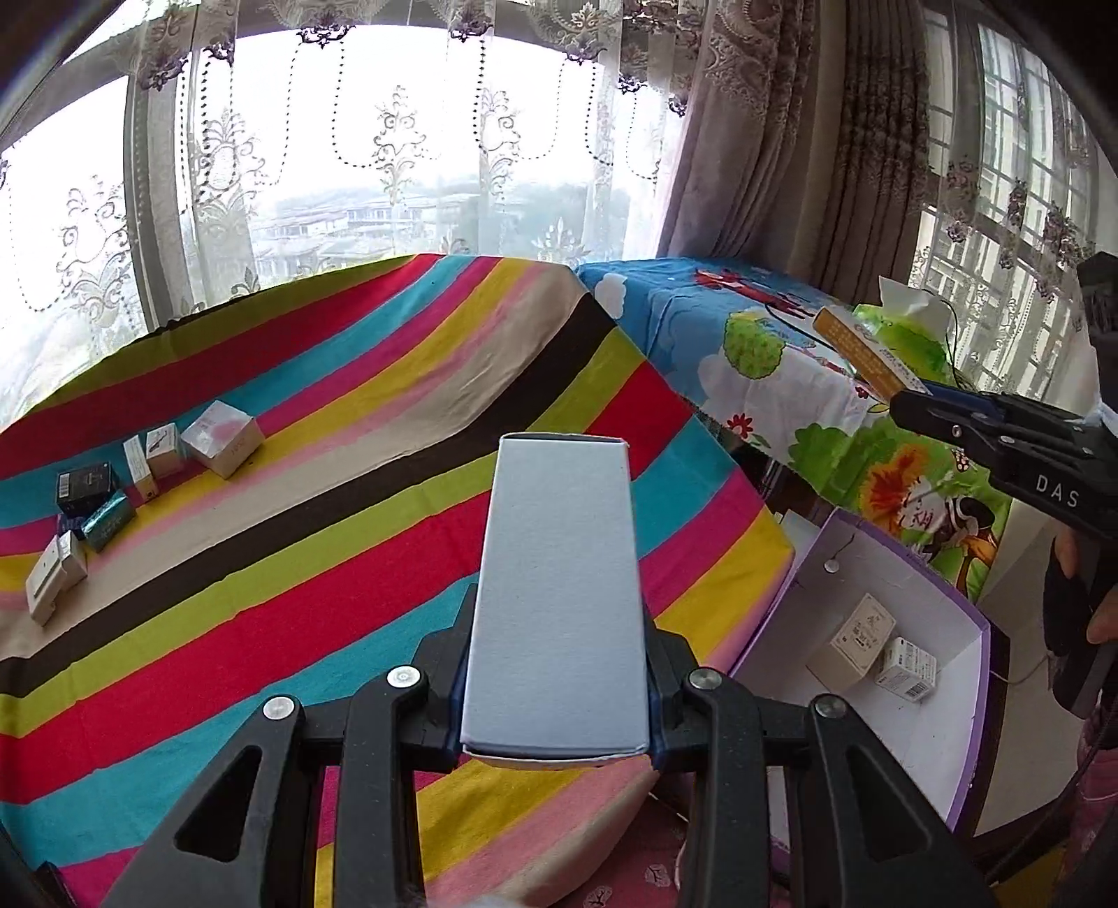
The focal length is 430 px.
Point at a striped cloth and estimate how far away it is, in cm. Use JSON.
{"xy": [305, 575], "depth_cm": 27.7}
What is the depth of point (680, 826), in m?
0.211
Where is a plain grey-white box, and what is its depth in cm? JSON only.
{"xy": [557, 676], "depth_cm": 7.9}
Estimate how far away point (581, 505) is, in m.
0.107
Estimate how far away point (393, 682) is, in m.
0.074
